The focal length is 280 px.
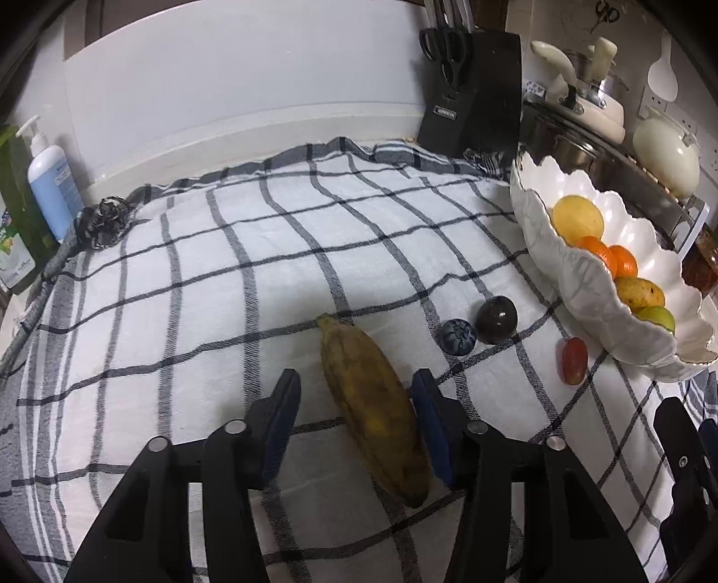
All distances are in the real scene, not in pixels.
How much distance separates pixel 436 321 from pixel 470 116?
1.007 feet

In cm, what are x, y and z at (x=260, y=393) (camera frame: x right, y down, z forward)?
(-4.8, 4.5, 12.8)

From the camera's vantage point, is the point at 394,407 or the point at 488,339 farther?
the point at 488,339

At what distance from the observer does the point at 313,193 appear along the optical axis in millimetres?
250

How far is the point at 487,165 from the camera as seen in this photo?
30.8 centimetres

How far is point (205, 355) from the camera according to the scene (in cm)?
13.9

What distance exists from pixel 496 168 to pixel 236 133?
1.136 feet

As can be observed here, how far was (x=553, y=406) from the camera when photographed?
127 mm

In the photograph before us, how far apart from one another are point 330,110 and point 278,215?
0.222m

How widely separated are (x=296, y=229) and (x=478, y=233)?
0.160 meters

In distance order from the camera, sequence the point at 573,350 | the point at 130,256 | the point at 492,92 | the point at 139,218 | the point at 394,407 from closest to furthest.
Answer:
the point at 394,407 < the point at 573,350 < the point at 130,256 < the point at 139,218 < the point at 492,92

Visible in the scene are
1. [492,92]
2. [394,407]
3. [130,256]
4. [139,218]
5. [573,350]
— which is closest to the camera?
[394,407]

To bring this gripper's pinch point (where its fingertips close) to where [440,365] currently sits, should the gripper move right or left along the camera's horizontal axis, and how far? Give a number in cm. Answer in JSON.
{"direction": "right", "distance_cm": 4.7}

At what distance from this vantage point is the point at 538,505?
1.87 inches

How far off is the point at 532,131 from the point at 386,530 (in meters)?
0.604

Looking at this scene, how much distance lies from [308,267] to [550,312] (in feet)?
0.606

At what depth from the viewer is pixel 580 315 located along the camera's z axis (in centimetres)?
14.3

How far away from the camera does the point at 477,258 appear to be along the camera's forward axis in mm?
205

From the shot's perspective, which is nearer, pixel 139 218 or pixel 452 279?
pixel 452 279

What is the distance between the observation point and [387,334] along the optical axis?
0.156 meters

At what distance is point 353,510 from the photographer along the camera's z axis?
0.312 feet

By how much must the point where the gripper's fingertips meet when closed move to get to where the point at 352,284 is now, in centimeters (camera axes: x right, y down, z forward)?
(-0.2, -4.7, 4.8)

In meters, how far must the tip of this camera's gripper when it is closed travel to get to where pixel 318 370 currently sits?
0.021

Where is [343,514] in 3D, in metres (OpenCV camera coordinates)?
(-0.005, 0.090, 0.094)

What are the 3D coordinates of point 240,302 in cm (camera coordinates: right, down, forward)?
(-7.3, -0.1, 16.4)

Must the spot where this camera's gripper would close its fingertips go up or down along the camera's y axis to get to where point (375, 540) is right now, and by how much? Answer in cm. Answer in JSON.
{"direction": "down", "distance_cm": 6.6}

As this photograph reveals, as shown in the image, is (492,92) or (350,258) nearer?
(350,258)
